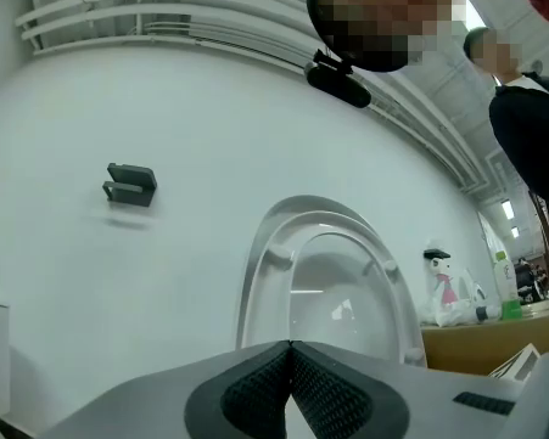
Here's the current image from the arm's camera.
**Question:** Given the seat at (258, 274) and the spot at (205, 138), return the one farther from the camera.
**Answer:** The spot at (205, 138).

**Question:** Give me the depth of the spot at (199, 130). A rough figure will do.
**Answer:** Approx. 0.88 metres.

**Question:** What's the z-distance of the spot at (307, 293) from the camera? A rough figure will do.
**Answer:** Approx. 0.35 metres.

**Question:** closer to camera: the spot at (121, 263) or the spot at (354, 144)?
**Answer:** The spot at (121, 263).

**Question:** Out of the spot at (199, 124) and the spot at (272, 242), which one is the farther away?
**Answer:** The spot at (199, 124).

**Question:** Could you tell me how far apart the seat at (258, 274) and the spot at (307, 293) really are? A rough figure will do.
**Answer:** Approx. 0.13 metres.

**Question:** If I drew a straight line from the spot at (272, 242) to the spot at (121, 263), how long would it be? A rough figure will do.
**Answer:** Approx. 0.55 metres.

